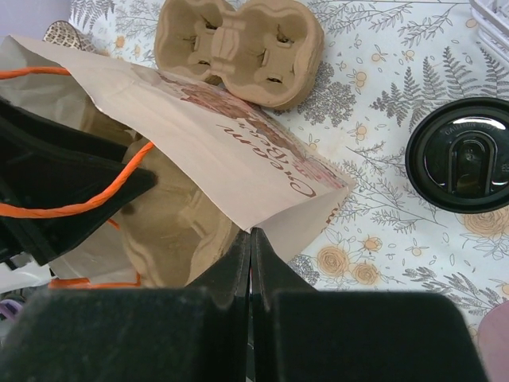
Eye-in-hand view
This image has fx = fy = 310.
1. Imagine wiping the image blank with a sideways stroke beginning at the right border. Does the black lid vanish ahead of the centre point?
Yes.
2. If someone blew on the black lid from the side facing away from the middle of the photo, which way would it drift in the image, right or left?
Left.
